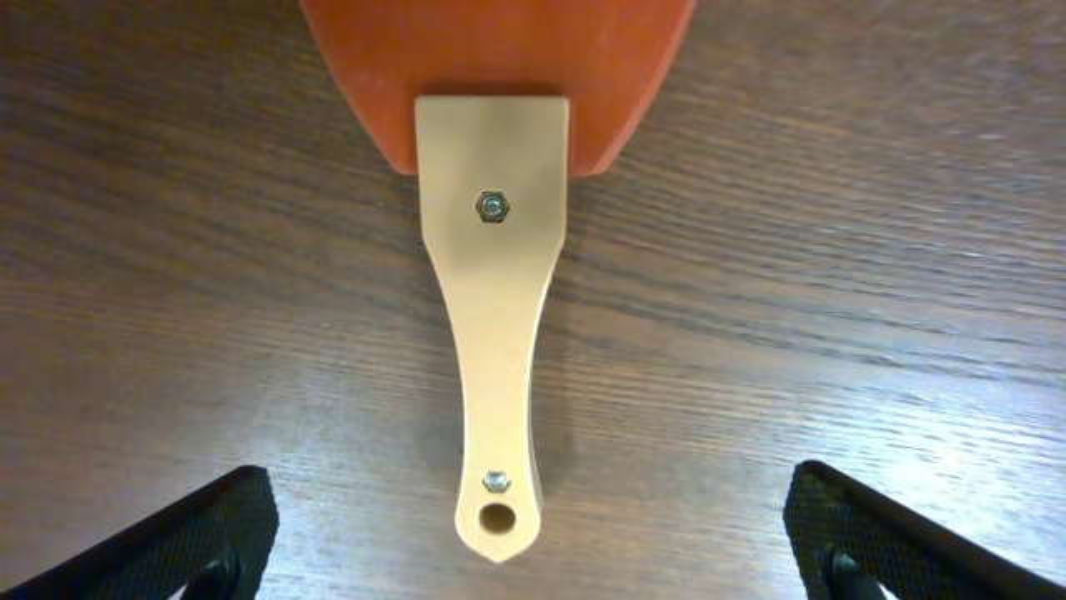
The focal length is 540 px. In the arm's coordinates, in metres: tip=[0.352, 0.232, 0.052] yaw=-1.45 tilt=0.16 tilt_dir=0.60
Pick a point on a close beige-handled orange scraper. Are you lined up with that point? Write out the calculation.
Close beige-handled orange scraper: at (502, 89)
Spot straight below the gripper: (547, 351)
Gap right in the picture: about -0.011 m
Gap up in the picture: about 0.069 m
Picture right, in the arm's axes = (cos(yaw), sin(yaw)) = (cos(-1.45), sin(-1.45)) = (0.121, -0.993)
Picture up, in the arm's axes = (-sin(yaw), cos(yaw)) = (0.993, 0.121)
Move = gap right * picture right + gap up * picture up = -0.011 * (0.121, -0.993) + 0.069 * (0.993, 0.121) = (0.067, 0.019) m
Target = tip + move = (0.352, 0.232) + (0.067, 0.019) = (0.419, 0.251) m
Distance to move = sqrt(0.067^2 + 0.019^2) = 0.070 m
Lined up (within 0.02 m)? 0.070 >= 0.02, so no
